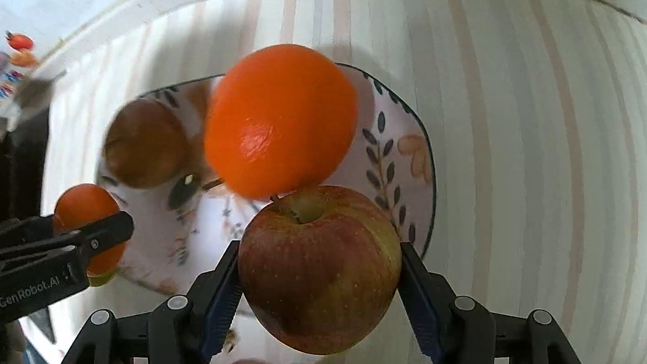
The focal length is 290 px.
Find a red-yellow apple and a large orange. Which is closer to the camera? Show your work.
Red-yellow apple: pixel (320, 254), depth ≈ 8.4 cm
Large orange: pixel (282, 113), depth ≈ 11.6 cm
Compare the depths: 8.4 < 11.6
Answer: red-yellow apple
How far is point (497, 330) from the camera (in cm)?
6.1
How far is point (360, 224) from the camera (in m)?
0.09
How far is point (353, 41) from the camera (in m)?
0.20
